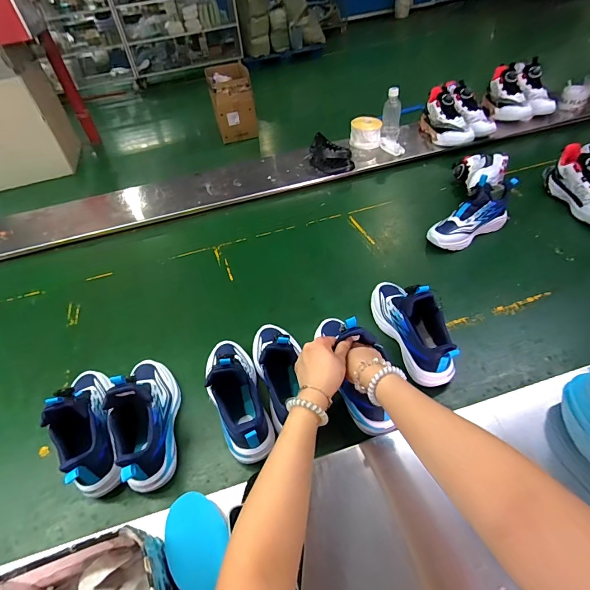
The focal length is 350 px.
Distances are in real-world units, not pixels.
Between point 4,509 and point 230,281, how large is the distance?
0.575m

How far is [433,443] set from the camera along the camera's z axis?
0.384 m

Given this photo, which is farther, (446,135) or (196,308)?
(446,135)

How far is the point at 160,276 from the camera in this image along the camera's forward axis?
0.889 meters

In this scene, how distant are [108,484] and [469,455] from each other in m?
0.505

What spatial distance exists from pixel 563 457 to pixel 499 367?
0.516 ft

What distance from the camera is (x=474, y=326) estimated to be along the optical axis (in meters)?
0.697

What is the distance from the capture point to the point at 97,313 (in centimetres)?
80.9

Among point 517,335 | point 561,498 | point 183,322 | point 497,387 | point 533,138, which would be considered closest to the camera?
point 561,498

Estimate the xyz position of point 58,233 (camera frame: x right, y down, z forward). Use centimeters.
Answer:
(-69.9, -18.2, 99.8)

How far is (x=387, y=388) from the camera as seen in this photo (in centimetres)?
45.6

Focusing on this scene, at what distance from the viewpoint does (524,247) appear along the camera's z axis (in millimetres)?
832

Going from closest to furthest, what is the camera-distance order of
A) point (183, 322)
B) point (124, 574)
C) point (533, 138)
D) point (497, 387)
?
point (124, 574), point (497, 387), point (183, 322), point (533, 138)

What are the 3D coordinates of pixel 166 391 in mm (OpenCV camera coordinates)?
(-228, 171, 604)

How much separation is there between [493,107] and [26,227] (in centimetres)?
156.0

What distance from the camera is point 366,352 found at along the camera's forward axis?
21.11 inches

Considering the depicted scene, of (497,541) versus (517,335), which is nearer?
(497,541)

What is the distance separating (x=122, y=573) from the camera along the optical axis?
39.2 cm

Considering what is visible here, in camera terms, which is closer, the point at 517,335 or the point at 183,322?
the point at 517,335

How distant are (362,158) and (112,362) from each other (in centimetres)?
94.9

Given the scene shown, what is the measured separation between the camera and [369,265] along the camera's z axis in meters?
0.850

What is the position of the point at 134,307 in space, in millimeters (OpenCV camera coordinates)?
(-387, 31, 818)

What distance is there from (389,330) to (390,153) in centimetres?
69.3
